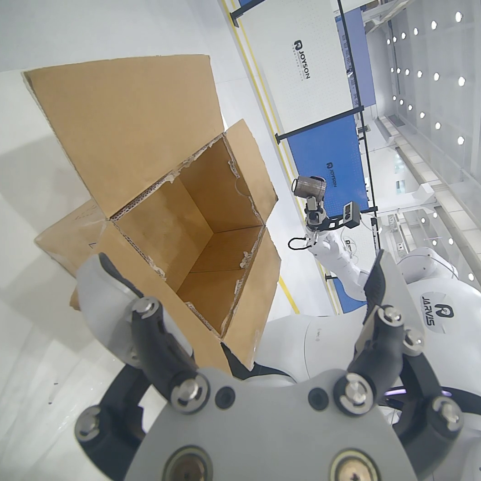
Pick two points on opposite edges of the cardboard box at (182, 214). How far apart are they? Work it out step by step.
Physical size ≈ 42.4 cm
Endpoints: (57, 223), (272, 208)
Apparent size = √((272 - 57)² + (223 - 208)²) = 216 px
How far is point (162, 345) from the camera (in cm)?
6.5
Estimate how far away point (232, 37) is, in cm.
230.7
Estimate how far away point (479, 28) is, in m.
3.62
